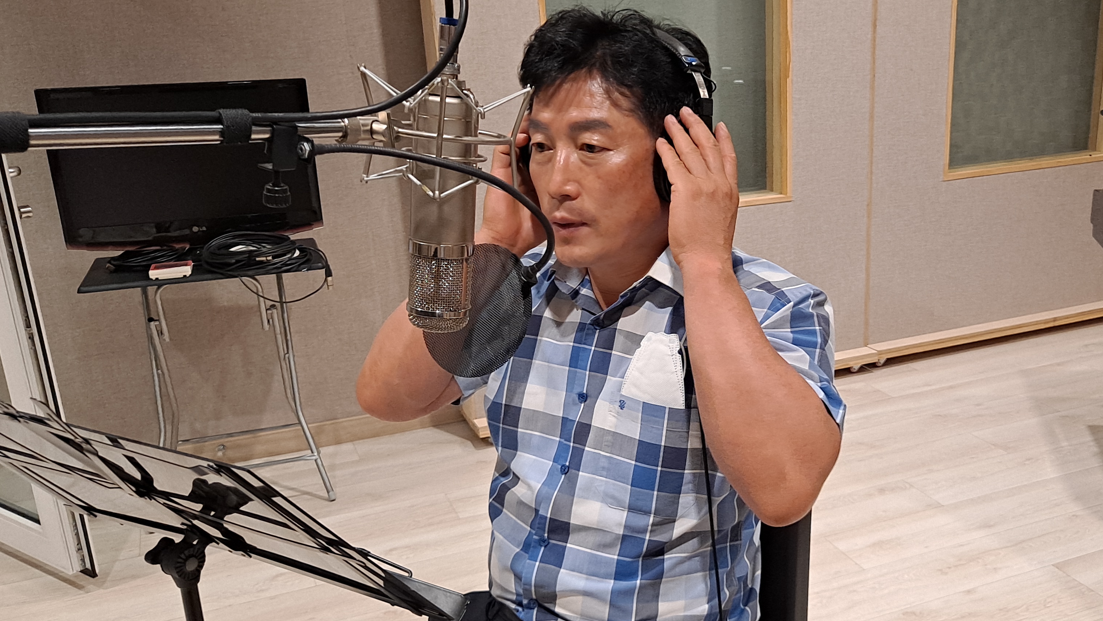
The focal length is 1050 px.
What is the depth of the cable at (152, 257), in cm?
281.2
